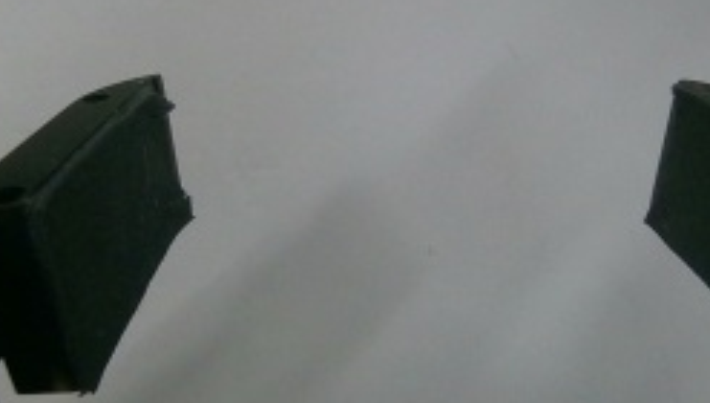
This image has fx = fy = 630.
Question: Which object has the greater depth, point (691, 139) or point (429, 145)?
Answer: Point (429, 145)

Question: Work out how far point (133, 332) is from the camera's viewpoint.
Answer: 13.3 cm

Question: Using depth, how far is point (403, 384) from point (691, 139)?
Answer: 7.5 cm

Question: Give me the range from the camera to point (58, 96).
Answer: 14.8 cm

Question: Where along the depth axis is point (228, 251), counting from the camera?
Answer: 14.0 cm

